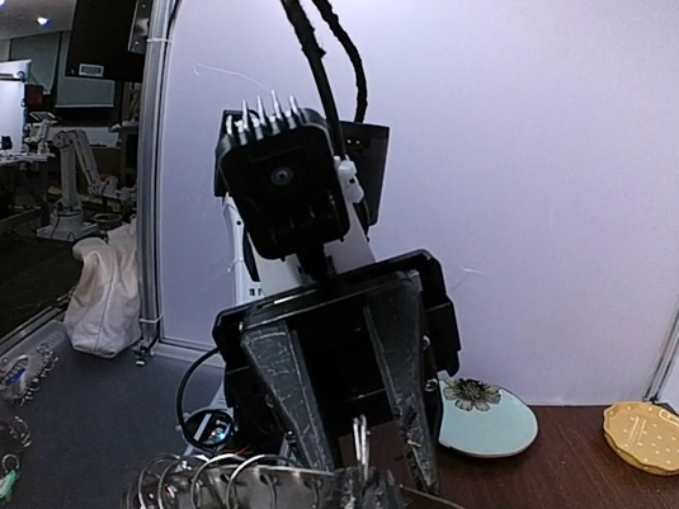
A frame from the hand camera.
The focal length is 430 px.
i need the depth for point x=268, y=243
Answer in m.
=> Approx. 0.163 m.
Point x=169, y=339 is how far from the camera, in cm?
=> Approx. 73.9 cm.
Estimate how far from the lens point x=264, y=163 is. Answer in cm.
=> Approx. 13.2 cm.
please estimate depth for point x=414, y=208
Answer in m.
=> Approx. 0.663 m.
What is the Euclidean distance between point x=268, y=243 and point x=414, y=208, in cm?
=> Approx. 52.4 cm.
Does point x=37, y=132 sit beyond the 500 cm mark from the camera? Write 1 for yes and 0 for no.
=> 0
